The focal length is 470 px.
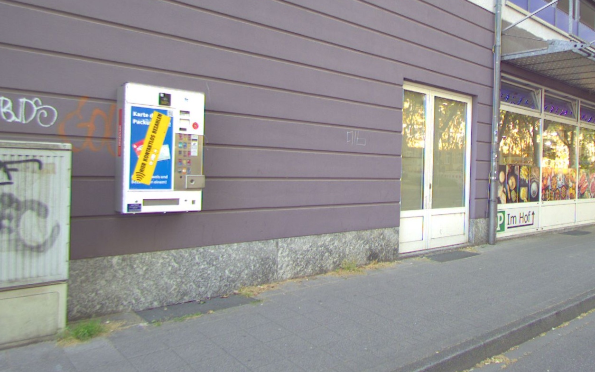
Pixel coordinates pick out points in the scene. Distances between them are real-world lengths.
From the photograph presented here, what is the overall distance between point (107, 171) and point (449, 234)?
5.23 m

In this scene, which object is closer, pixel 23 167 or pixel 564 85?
pixel 23 167

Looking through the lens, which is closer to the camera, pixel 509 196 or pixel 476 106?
pixel 476 106

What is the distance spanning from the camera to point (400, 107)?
6371 mm

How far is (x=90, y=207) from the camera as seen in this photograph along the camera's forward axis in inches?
159

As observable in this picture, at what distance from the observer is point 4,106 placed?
145 inches

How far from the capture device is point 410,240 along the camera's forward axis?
674 centimetres

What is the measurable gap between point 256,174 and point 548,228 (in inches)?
284

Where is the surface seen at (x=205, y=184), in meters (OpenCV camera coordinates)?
(-0.81, -0.02, 4.31)

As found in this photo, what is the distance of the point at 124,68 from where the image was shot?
4.15 metres

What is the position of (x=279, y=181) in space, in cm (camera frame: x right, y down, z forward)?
(-18, -5, 519)

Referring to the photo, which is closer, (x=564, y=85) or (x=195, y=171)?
(x=195, y=171)

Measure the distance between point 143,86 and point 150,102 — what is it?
0.13m

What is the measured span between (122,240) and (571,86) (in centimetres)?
974

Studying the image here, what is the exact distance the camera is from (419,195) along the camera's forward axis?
274 inches

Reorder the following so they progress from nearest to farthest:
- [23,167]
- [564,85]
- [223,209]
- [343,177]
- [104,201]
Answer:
1. [23,167]
2. [104,201]
3. [223,209]
4. [343,177]
5. [564,85]

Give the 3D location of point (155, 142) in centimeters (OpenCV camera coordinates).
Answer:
(-118, -35, 409)

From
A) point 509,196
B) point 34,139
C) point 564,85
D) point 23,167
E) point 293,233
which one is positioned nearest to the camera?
point 23,167

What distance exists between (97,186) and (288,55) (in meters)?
2.35

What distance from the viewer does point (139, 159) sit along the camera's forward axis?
4.01m

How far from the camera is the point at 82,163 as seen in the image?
13.2ft

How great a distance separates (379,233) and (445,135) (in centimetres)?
214

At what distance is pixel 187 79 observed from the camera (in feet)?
14.8
